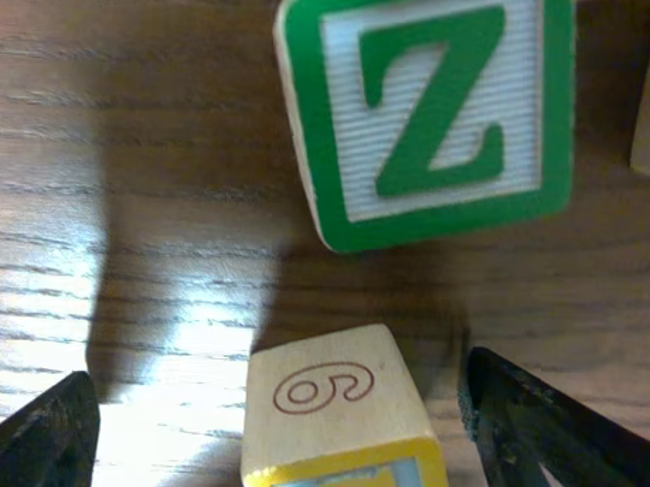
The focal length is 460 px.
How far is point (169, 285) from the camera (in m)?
0.091
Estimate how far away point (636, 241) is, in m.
0.088
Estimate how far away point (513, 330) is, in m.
0.095
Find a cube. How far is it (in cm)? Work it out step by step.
Location: (336, 421)
Edges: (247, 405), (422, 405)
Apparent size = 422 - 247 = 175 px
Actual size: about 2.9 cm
Depth = focal length * actual size / apparent size = 460 * 2.9 / 175 = 7.6 cm
